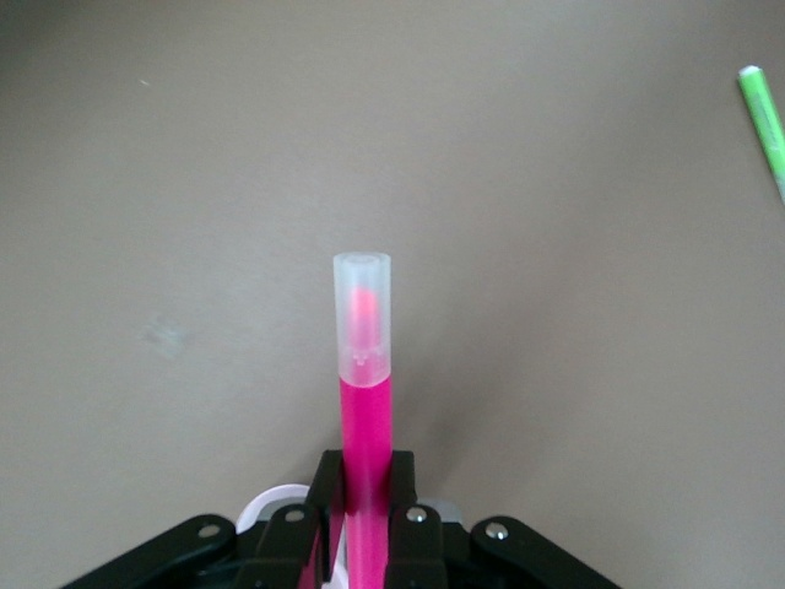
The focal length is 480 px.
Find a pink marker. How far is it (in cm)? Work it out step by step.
Pixel: (361, 273)
Endpoints: (342, 421), (390, 420)
Size in the image = √((390 − 342)² + (421 − 420)²) = 48 px
Actual size ≈ 1.4 cm
Depth = focal length × actual size ÷ size in the image = 480 × 1.4 ÷ 48 = 14.0 cm
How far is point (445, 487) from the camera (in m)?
0.368
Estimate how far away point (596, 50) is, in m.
0.408
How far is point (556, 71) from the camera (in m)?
0.402
